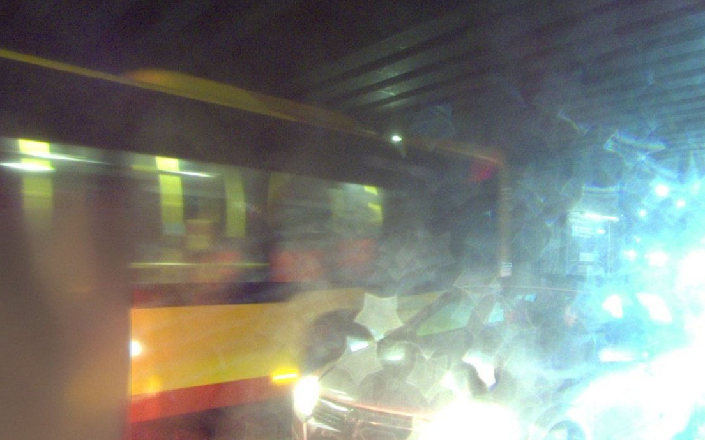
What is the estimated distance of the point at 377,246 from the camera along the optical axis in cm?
813

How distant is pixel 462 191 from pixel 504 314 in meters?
2.73

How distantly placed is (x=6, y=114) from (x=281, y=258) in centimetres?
252

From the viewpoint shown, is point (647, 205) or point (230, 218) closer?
point (230, 218)

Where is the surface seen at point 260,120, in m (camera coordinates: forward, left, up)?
(5.50, 0.80, 0.82)

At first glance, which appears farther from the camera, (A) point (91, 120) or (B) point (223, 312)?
(B) point (223, 312)

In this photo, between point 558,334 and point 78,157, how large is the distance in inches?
157

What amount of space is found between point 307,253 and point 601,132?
15.4 m

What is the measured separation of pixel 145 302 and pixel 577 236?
2239 cm

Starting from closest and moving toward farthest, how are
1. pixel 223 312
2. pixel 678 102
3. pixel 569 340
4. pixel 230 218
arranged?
pixel 569 340
pixel 223 312
pixel 230 218
pixel 678 102

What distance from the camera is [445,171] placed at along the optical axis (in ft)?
25.6

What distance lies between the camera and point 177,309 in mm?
4889

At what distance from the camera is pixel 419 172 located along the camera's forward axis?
7.29 m

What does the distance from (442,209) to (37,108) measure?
4.67m

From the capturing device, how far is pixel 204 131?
204 inches

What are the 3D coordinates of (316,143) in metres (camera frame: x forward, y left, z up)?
(6.27, 0.36, 0.72)

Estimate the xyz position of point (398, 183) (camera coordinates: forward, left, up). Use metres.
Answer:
(6.81, -0.47, 0.36)

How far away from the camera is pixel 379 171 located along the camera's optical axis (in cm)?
687

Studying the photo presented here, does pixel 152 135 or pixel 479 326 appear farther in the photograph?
pixel 479 326

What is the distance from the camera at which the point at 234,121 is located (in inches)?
215

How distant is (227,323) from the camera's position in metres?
5.22

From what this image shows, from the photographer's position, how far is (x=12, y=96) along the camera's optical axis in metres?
4.03

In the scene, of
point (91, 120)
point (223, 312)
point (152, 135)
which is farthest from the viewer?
point (223, 312)
